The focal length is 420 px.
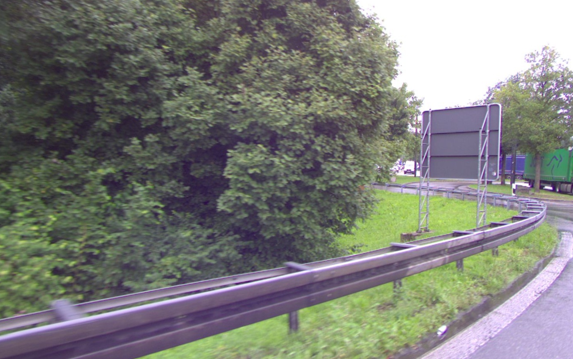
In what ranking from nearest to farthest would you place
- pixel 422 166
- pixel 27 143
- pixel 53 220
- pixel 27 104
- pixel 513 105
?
pixel 53 220, pixel 27 104, pixel 27 143, pixel 422 166, pixel 513 105

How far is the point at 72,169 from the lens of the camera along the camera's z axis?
7021 millimetres

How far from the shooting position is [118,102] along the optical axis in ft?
24.1

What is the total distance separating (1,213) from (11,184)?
600mm

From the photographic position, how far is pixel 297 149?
23.7 feet

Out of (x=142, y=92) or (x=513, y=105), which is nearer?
(x=142, y=92)

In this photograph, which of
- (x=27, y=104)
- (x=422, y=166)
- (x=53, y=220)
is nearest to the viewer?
(x=53, y=220)

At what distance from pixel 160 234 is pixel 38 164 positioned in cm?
245

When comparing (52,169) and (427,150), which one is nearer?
(52,169)

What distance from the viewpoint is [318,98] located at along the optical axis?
6.96m

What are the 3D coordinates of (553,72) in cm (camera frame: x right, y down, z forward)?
(1901, -733, 3135)

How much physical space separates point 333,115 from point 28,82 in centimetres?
538

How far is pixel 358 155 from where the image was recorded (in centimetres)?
769

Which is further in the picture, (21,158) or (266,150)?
(21,158)

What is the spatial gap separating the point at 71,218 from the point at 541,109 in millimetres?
35486

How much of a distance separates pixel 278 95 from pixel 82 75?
11.1ft

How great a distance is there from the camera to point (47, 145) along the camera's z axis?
842cm

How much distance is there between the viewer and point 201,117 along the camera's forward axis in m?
6.91

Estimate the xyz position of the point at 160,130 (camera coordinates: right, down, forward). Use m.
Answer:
(-2.49, -0.91, 8.04)

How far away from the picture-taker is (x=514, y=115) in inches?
1255

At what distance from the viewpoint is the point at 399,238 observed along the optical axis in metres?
16.4

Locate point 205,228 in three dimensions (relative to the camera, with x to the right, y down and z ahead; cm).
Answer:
(-169, 97, 857)

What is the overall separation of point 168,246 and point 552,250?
790cm
